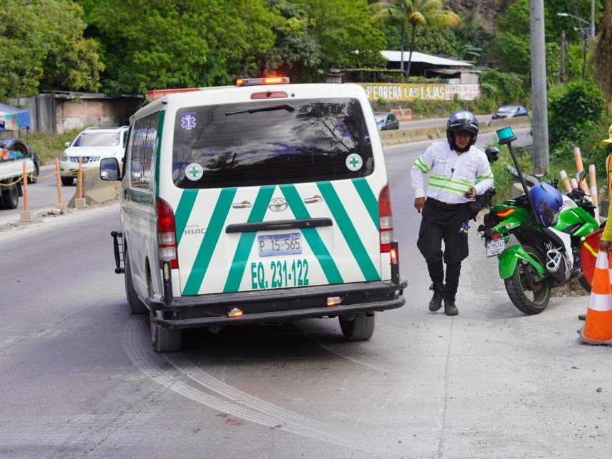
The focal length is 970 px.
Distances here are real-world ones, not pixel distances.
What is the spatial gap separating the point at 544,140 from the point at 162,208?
36.6ft

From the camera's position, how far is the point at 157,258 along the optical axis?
23.4 ft

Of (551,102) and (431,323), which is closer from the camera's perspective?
(431,323)

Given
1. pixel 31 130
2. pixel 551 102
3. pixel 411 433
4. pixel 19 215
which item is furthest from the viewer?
pixel 31 130

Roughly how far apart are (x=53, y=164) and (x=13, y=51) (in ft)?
16.2

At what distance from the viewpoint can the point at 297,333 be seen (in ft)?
28.8

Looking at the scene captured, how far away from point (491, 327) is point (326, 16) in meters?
62.2

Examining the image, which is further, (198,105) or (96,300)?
(96,300)

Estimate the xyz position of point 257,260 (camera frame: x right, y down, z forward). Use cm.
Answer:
(-36, 23, 717)

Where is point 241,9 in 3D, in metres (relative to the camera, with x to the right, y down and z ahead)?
(-3.52, -12.12, 53.45)

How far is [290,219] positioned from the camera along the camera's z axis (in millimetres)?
7191

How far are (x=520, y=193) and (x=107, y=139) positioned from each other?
57.4ft

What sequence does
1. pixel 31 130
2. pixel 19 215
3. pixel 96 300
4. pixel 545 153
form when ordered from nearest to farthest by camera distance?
pixel 96 300 → pixel 545 153 → pixel 19 215 → pixel 31 130

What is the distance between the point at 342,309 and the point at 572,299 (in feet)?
11.7

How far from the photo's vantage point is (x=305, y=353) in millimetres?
7898

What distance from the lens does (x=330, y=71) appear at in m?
72.7

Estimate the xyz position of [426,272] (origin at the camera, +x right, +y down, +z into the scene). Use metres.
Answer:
(1.52, 0.55, 12.27)

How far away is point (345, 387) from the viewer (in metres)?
6.72

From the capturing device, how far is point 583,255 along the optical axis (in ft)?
31.1

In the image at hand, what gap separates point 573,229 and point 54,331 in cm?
510

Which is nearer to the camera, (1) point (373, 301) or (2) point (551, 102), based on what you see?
(1) point (373, 301)

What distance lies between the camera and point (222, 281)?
23.3ft

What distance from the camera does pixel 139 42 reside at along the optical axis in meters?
51.1
